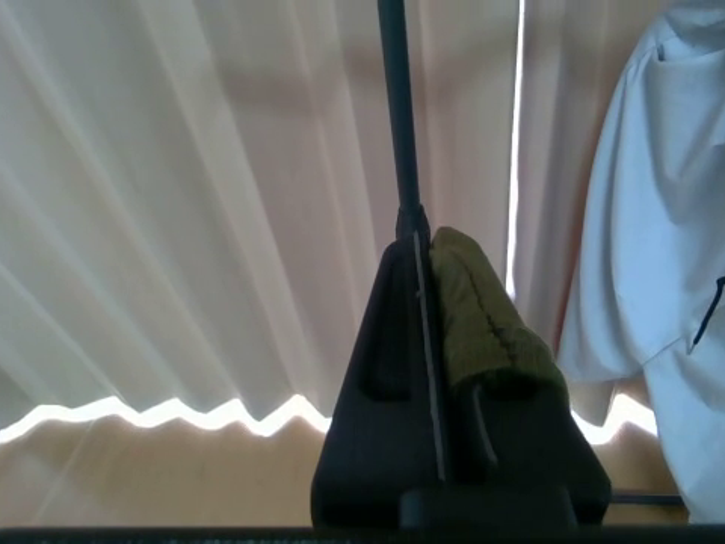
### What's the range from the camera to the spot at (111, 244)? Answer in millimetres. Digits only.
889

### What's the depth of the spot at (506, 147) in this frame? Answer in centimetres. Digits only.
66.8

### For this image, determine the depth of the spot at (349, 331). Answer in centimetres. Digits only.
101.0

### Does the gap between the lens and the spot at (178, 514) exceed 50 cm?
Yes

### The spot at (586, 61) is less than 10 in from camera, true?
No

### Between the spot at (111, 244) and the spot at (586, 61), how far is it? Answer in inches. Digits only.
31.6

